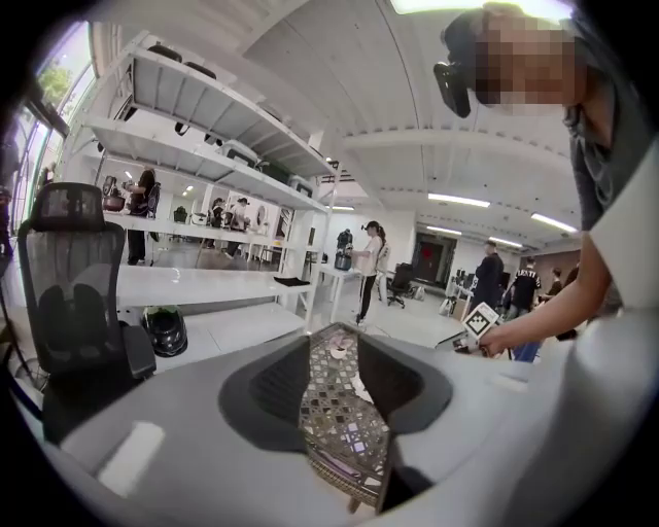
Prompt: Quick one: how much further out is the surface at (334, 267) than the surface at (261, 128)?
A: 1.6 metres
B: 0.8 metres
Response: A

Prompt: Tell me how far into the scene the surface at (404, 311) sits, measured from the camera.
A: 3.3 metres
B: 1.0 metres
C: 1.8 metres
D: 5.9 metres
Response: A

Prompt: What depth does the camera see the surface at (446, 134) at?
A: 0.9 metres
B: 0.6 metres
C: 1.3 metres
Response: C

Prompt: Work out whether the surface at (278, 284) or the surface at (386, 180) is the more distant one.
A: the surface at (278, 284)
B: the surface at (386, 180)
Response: B

